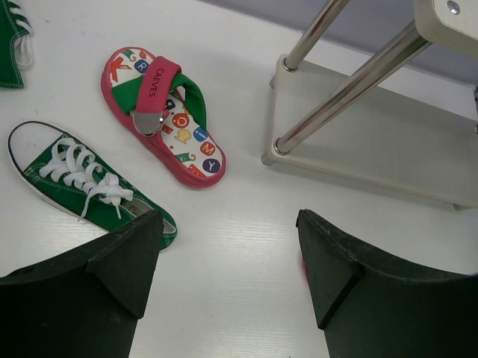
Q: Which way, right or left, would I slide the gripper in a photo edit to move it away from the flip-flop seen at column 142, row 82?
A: right
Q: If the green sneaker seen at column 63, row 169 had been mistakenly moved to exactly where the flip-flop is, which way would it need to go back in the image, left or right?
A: left
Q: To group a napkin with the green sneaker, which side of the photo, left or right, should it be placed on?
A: left
